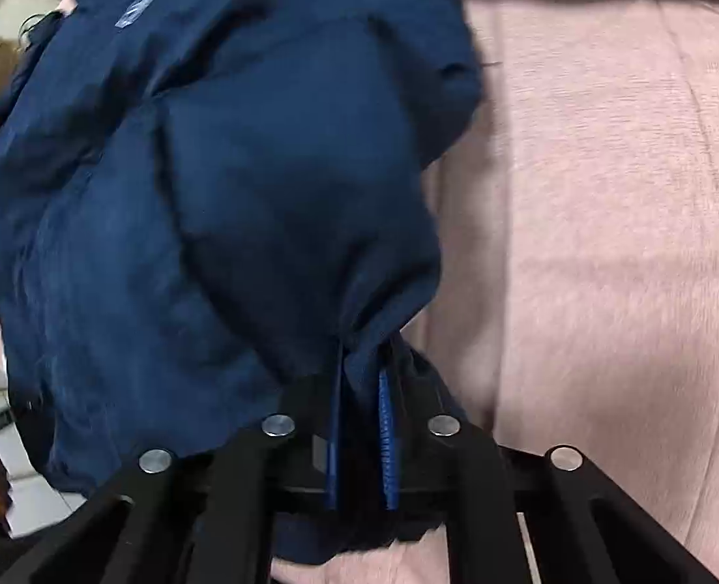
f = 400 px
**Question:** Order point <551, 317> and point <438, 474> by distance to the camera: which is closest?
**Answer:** point <438, 474>

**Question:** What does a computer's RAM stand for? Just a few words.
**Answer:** Random access memory

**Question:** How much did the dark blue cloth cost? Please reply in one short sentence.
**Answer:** I can't tell what the dark blue cloth cost from a photo.

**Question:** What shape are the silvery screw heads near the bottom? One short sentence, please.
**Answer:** The silvery screw heads are round.

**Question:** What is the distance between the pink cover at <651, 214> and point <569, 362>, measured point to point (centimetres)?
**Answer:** 7.1

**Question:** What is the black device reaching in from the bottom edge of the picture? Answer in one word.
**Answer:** Gripper

